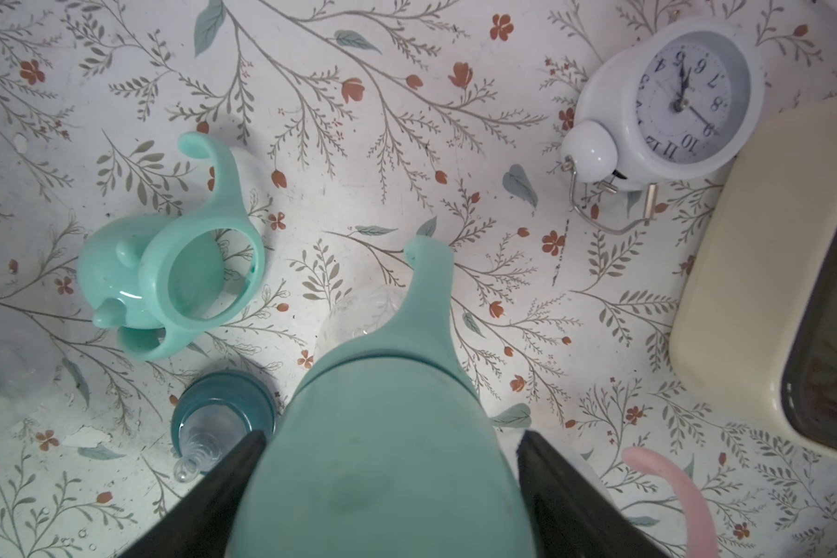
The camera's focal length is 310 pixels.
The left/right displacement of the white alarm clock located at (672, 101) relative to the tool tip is 164 mm right.
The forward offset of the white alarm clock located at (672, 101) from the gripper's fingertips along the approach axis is 147 mm.
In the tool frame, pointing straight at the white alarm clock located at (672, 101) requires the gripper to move up.
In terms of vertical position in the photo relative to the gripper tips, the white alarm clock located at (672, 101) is further up.
